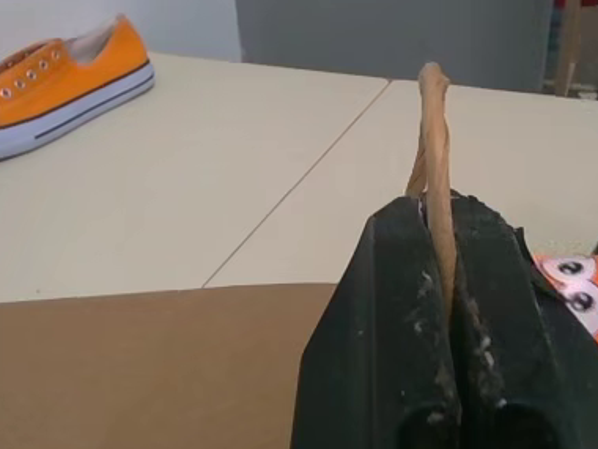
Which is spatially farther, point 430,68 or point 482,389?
point 430,68

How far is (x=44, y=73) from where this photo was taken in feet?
1.909

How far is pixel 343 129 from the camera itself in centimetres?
55.5

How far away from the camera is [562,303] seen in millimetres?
65

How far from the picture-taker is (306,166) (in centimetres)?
50.5

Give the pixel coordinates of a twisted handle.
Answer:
(430, 141)

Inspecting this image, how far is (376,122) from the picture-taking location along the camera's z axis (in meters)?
0.562

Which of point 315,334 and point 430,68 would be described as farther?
point 430,68

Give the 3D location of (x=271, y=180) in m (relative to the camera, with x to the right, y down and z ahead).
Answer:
(-0.020, -0.035, 0.490)

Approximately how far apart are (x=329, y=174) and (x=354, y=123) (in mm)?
92

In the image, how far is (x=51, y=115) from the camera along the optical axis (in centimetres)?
56.9

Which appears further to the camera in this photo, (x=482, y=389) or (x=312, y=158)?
(x=312, y=158)

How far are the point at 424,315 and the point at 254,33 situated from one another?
0.953 metres

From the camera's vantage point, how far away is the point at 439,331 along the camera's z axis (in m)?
0.061

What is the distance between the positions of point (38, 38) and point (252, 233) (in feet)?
1.257

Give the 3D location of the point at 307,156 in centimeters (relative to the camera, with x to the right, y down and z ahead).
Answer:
(0.8, -5.7, 51.8)

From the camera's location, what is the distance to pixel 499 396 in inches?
2.21

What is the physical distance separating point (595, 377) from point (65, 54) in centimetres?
62.5
